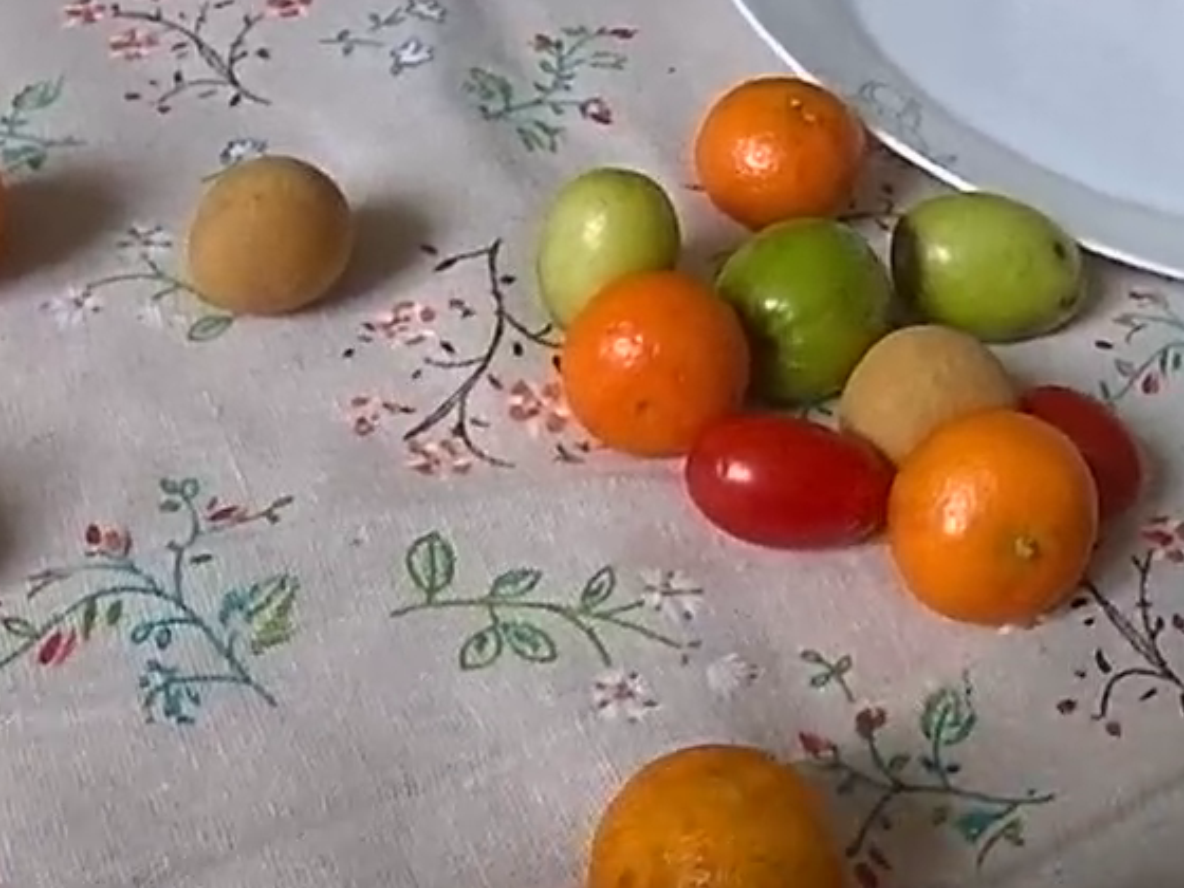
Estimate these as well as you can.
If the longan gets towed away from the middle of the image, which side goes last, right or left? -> right
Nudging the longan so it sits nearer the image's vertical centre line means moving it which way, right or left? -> right
